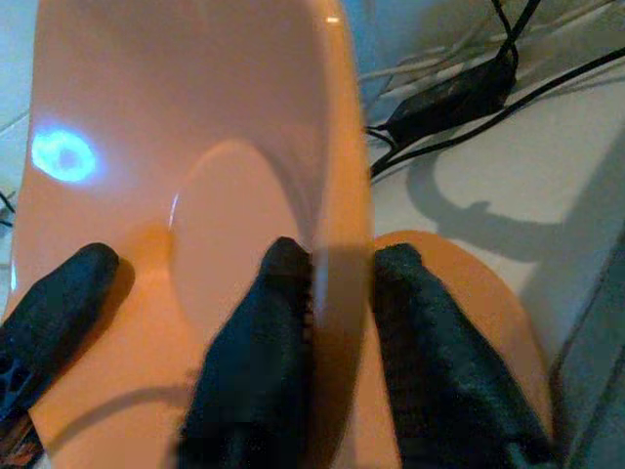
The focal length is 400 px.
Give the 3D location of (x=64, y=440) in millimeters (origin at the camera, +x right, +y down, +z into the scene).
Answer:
(-99, 86, 160)

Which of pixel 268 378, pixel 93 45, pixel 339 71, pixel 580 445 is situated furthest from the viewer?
pixel 93 45

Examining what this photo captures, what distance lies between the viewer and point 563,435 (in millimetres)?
155

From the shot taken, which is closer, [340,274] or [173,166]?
[340,274]

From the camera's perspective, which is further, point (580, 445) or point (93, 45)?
point (93, 45)

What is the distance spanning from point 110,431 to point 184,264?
79 millimetres

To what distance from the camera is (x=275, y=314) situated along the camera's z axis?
6.7 cm

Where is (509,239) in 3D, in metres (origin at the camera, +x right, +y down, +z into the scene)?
(0.130, 0.008, 0.256)

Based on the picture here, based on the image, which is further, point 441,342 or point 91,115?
point 91,115

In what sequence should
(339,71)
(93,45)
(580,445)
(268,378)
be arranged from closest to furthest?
(268,378) → (339,71) → (580,445) → (93,45)

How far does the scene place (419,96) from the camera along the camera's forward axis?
0.45 meters

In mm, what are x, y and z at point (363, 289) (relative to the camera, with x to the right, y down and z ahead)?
(10, 12, 76)

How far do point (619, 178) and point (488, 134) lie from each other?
5.58 inches

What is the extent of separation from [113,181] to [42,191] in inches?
1.39

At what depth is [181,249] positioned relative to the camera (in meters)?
0.20

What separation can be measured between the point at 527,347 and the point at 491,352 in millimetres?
146

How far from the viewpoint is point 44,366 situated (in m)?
0.16

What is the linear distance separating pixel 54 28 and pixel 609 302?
288 mm

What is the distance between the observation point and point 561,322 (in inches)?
7.63

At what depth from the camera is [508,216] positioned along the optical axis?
0.27 meters

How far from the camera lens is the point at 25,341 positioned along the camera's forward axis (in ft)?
0.54

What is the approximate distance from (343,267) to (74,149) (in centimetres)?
18.8

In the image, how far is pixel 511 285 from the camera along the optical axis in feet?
0.75
